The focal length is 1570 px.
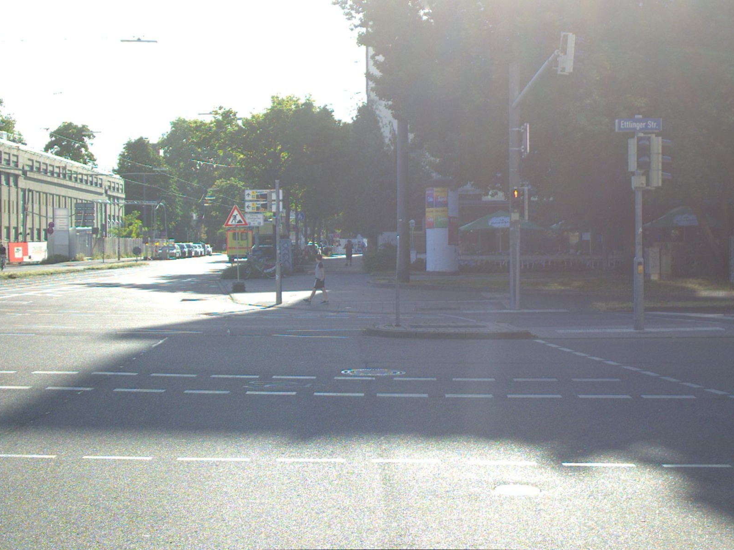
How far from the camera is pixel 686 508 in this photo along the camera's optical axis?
9.69 metres

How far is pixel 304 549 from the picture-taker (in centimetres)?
821

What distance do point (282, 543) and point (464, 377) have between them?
10.4m

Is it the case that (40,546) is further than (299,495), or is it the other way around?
(299,495)

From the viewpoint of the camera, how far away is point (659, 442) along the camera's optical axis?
1280 centimetres

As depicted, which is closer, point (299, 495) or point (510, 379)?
point (299, 495)

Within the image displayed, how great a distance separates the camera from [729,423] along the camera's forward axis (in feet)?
47.1

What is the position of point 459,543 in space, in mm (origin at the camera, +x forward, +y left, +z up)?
(8405, -495, -1428)

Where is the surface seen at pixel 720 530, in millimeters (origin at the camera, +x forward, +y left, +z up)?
(8998, -2029, -1459)

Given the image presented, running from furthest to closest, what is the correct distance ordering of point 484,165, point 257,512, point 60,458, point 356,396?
point 484,165 > point 356,396 > point 60,458 > point 257,512

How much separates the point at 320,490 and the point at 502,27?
42.5m

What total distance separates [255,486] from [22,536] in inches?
85.2

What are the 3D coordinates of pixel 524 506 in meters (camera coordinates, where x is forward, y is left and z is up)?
(9.73, -0.97, -1.42)

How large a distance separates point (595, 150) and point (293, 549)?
3742cm

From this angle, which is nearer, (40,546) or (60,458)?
(40,546)

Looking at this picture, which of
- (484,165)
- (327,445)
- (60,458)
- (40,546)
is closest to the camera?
(40,546)

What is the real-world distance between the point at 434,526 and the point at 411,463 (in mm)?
2289

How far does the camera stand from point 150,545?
8.12m

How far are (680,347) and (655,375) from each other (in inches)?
160

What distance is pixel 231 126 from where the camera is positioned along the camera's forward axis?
77.9 m

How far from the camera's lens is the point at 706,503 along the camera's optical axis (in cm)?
987

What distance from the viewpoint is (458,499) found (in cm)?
994

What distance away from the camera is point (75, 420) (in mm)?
13890
